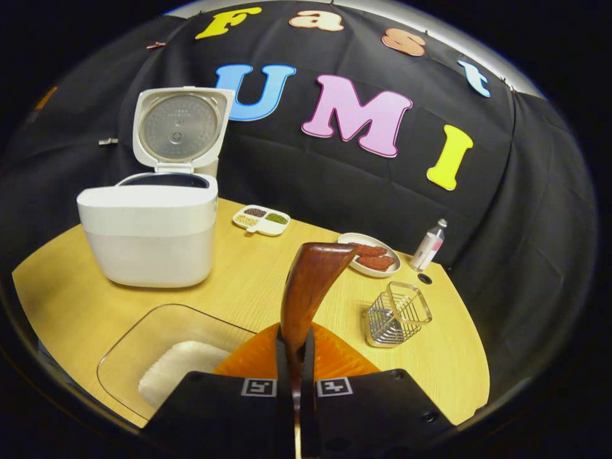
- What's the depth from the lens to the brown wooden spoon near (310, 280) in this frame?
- 10.3 cm
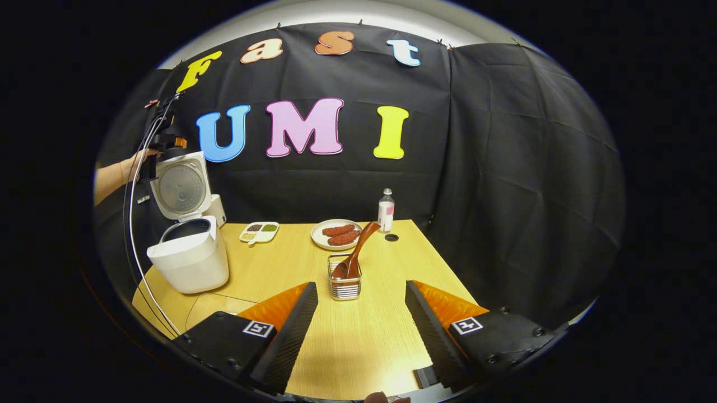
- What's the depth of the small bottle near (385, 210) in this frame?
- 68.1 cm
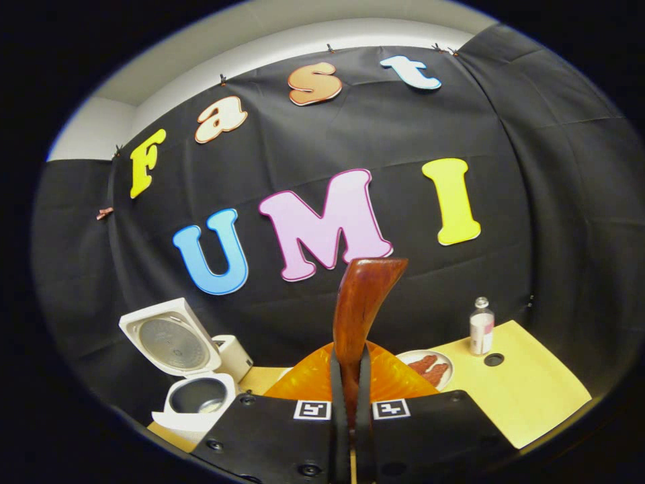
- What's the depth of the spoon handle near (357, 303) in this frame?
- 10.4 cm
